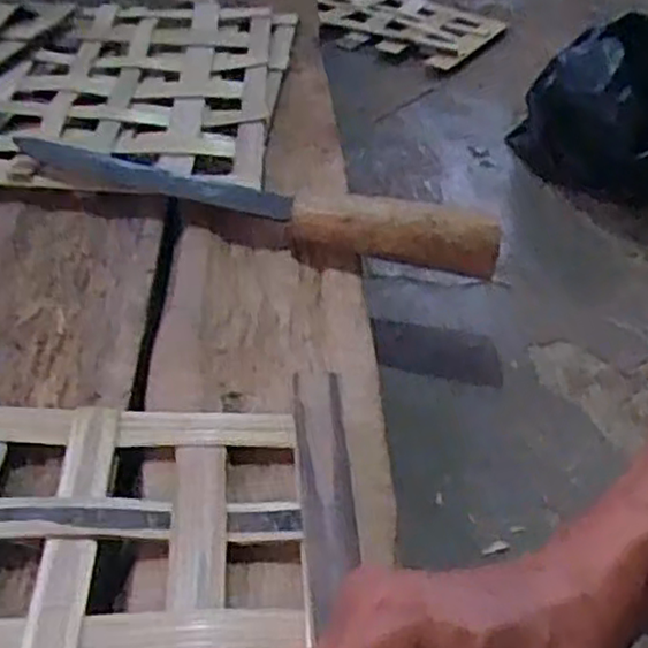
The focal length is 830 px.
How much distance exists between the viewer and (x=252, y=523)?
356mm

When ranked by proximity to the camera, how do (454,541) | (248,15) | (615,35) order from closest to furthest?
(454,541), (615,35), (248,15)

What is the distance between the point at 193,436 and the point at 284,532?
0.07 metres

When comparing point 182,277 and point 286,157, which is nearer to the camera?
point 182,277

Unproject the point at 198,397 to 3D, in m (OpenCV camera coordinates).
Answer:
(-0.064, 0.037, 0.421)

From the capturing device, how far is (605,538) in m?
0.28

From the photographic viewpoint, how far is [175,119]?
2.086 ft

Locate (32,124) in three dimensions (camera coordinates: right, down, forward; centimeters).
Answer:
(-22.3, -15.3, 63.2)

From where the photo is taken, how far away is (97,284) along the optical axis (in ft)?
1.59

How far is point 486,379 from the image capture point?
1.752 ft

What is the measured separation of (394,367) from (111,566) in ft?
0.78

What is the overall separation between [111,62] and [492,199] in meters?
0.35

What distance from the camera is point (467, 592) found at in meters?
0.26

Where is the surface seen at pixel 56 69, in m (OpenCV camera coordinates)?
(-0.226, -0.216, 0.698)

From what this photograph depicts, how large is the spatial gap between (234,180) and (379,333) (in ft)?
0.47

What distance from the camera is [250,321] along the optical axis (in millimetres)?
476

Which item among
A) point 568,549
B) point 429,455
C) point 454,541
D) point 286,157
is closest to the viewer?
point 568,549

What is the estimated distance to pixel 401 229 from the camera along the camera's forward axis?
51.2 centimetres

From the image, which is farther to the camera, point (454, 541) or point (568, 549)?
point (454, 541)

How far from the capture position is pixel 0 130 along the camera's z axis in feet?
1.98

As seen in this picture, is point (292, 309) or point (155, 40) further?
point (155, 40)

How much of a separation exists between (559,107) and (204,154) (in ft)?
1.07

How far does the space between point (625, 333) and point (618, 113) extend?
0.21 m
